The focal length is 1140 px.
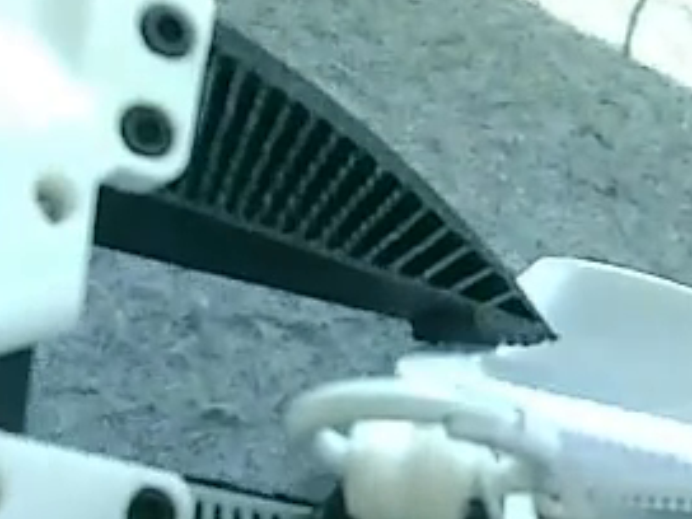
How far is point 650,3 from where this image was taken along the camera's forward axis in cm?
41.1

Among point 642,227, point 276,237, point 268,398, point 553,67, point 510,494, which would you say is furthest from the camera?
point 553,67

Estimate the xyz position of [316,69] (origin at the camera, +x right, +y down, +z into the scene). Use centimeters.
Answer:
(-0.9, -6.1, 38.1)

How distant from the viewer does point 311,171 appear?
0.136 metres

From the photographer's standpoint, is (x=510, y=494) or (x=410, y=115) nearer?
(x=510, y=494)

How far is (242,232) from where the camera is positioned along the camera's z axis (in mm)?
130

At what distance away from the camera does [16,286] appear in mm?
101

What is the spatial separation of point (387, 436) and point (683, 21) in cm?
34.2

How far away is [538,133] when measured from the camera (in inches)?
14.53

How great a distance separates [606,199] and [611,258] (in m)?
0.023

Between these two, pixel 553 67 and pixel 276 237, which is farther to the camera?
pixel 553 67

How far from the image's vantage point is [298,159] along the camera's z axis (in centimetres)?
13.5

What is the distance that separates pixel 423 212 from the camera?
145mm

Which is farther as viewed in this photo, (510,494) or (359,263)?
(359,263)

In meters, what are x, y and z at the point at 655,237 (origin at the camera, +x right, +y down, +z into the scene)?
(0.095, -0.007, 0.345)

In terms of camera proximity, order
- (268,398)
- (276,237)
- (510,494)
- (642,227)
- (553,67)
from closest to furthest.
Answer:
(510,494) < (276,237) < (268,398) < (642,227) < (553,67)

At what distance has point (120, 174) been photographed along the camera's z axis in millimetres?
115

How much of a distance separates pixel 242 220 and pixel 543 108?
0.262 m

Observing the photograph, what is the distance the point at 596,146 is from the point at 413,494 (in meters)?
0.286

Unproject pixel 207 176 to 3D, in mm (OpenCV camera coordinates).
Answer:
(-15, -9, 126)

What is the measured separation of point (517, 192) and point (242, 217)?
0.760 ft

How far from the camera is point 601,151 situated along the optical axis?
365 millimetres

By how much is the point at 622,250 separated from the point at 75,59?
0.254 meters
